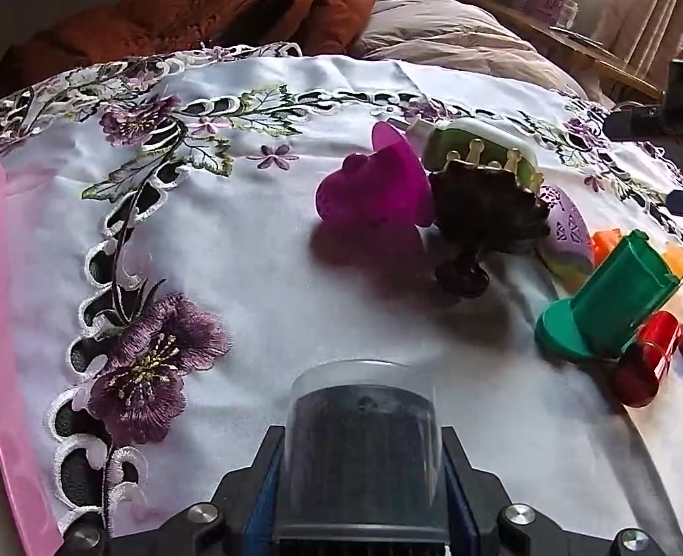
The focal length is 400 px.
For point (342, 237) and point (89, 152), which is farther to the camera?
point (89, 152)

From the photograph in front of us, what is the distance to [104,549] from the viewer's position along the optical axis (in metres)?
0.057

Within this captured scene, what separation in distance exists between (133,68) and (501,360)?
1.253 ft

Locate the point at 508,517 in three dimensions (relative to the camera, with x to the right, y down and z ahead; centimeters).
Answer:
(3.4, 4.8, 6.7)

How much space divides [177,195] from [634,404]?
250mm

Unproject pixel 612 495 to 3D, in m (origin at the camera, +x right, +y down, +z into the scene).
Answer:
(0.113, 0.087, 0.121)

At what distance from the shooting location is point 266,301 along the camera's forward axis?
0.161 m

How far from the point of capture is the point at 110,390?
127 millimetres

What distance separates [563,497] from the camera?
0.120 meters

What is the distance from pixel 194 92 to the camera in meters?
0.286

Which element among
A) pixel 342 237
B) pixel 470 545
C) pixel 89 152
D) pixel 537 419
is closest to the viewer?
pixel 470 545

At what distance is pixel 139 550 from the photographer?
6.2 centimetres

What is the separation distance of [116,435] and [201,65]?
0.334 meters

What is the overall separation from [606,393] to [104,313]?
23.1 cm

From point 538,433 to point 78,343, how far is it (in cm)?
19.5

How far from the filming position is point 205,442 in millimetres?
118

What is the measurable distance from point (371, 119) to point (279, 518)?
10.76 inches

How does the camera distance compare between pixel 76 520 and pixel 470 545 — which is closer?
pixel 470 545

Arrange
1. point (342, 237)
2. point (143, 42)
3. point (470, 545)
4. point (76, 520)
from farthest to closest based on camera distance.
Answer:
point (143, 42) > point (342, 237) > point (76, 520) > point (470, 545)

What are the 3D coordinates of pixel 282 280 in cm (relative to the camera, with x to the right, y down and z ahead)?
(-2.5, 0.1, 17.0)

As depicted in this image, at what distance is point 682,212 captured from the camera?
0.655 feet

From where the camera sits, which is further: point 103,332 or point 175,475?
point 103,332

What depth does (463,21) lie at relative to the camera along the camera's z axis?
1.797ft
